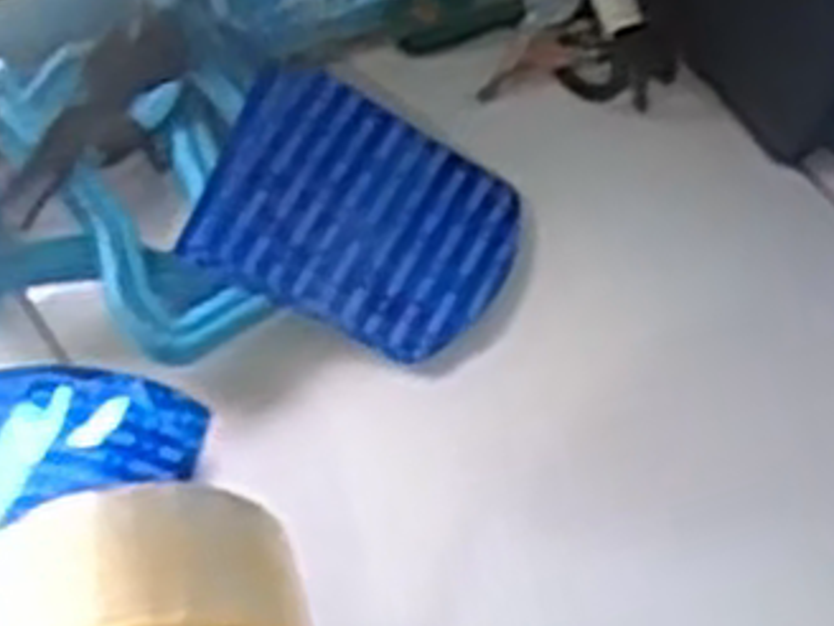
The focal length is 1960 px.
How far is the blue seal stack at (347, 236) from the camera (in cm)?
74.0
